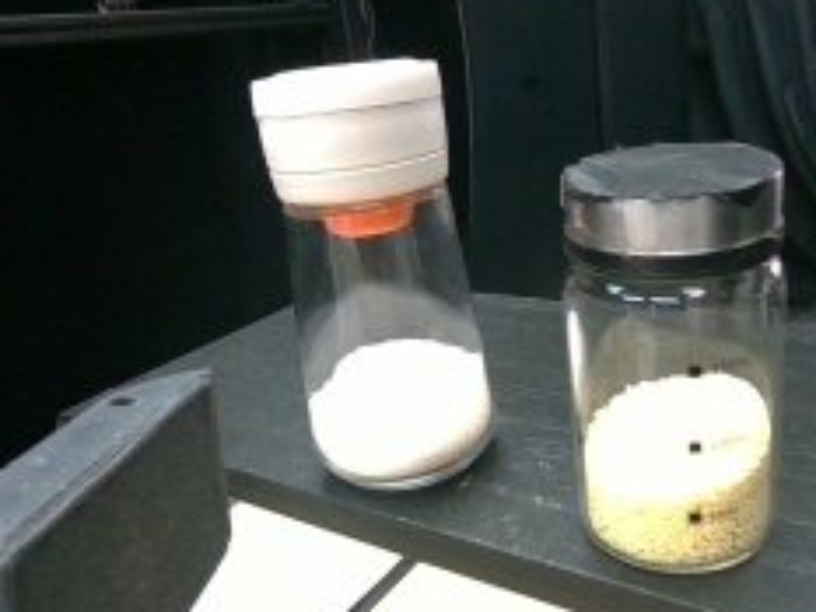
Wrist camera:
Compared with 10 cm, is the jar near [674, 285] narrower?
Yes
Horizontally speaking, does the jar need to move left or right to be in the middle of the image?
Left
